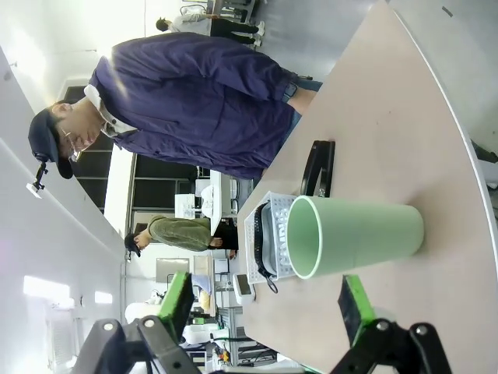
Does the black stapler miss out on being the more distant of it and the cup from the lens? no
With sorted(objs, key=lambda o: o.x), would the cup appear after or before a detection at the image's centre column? after
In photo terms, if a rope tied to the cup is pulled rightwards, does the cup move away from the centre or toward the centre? away from the centre
